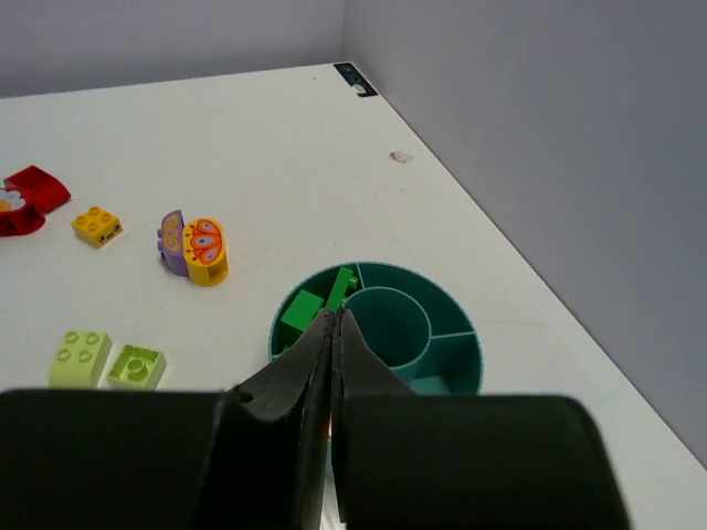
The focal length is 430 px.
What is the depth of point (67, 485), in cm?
3.0
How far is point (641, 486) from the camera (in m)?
0.353
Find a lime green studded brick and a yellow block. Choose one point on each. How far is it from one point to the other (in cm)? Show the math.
Lime green studded brick: at (82, 356), depth ≈ 34.5 cm
Yellow block: at (204, 242), depth ≈ 41.8 cm
Offset in the image plane ≈ 12.2 cm
Depth offset = 41.8 − 34.5 = 7.3 cm
Distance = √(offset in the image plane² + depth offset²) = √(12.2² + 7.3²) = 14.2 cm
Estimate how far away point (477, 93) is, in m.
0.505
